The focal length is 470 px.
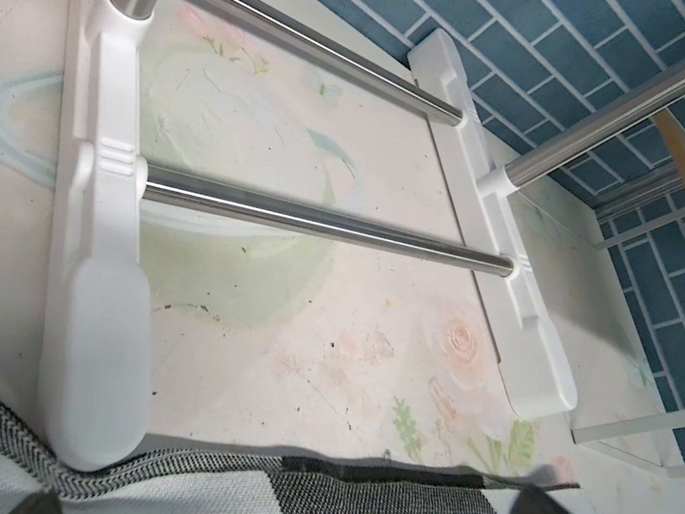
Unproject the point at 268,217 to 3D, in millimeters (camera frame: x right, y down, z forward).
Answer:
(-46, -22, 276)

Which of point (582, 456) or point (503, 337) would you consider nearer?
point (503, 337)

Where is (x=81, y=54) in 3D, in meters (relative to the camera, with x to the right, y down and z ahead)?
(-0.133, -0.096, 0.215)

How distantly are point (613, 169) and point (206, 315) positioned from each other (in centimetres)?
70.7

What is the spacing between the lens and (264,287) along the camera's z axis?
0.936 ft

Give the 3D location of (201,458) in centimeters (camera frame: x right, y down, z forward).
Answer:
(-6.7, 8.7, 21.6)

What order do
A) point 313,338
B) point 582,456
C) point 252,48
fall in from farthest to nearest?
point 582,456, point 252,48, point 313,338

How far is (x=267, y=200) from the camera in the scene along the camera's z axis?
27.3 cm

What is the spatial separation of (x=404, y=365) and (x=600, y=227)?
59.0 cm

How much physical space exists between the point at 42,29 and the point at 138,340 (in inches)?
7.32

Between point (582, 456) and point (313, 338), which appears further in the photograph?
point (582, 456)

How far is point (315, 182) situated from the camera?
35.5cm

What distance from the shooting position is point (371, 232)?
33.7 centimetres

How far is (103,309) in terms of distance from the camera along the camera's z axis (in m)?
0.172

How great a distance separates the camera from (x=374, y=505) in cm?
26.1

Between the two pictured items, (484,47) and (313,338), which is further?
(484,47)

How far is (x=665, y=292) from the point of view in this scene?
75.6cm

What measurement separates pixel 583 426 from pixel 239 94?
1.461ft

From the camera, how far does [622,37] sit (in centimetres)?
57.0

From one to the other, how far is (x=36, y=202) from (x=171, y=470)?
0.436ft

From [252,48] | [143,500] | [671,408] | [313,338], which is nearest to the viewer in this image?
[143,500]

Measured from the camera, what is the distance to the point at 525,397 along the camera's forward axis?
0.417 m

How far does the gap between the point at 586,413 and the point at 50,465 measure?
50.5cm
